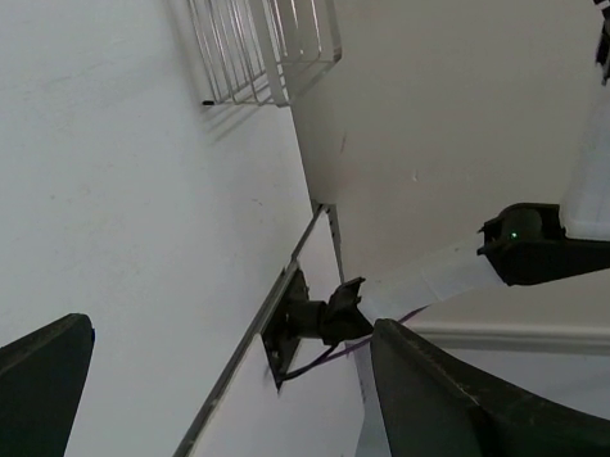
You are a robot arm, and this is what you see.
how far left-right is the rack at <257, 35> relative to the hand
Use cm. Use a full sentence.
The left/right displacement of the rack at <257, 35> relative to the tool tip is 1.3 centimeters to the right.

Would moving the gripper 20 centimeters in its pointing direction leave it still before the rack at <257, 35>? (yes/no)
yes

